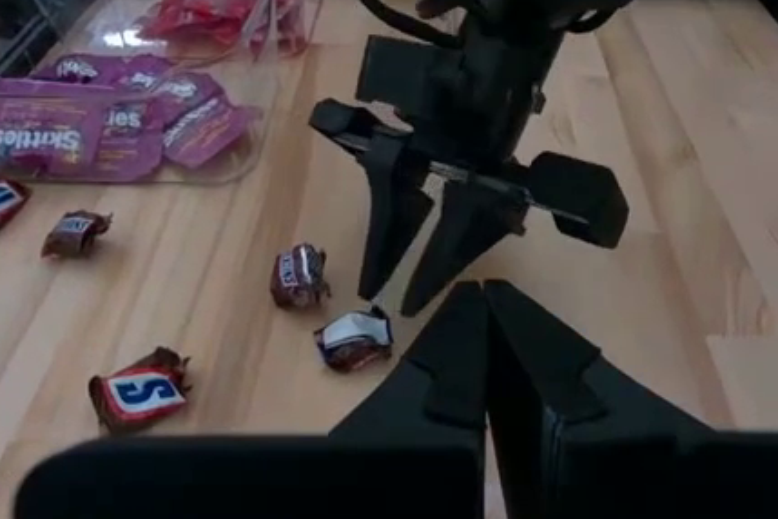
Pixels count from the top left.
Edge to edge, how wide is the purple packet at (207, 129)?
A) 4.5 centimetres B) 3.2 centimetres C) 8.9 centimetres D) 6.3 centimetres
D
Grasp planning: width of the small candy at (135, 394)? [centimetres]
3.0 centimetres
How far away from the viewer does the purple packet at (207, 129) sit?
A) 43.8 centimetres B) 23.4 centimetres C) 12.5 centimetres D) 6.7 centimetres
A
